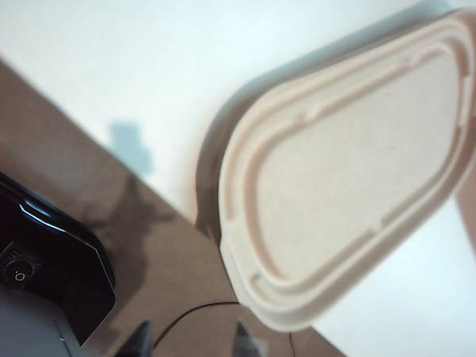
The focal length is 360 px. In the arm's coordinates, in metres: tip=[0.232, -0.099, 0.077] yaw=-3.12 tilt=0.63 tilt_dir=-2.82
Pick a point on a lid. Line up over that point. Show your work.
Lid: pixel (350, 152)
Going straight down, the gripper lands at: (125, 252)
Error right in the image ≈ 0.116 m
Error up in the image ≈ 0.028 m
Image right, in the arm's axes = (cos(yaw), sin(yaw)) = (cos(-3.12), sin(-3.12)) = (-1.000, -0.022)
Image up, in the arm's axes = (-sin(yaw), cos(yaw)) = (0.022, -1.000)
Move = error right · image right + error up · image up = 0.116 · (-1.000, -0.022) + 0.028 · (0.022, -1.000) = (-0.115, -0.031) m
New position = tip + move = (0.232, -0.099) + (-0.115, -0.031) = (0.117, -0.130) m
Length of the move = √((-0.115)² + (-0.031)²) = 0.119 m
Lined up to begin with (within 0.02 m)? 0.119 ≥ 0.02, so no
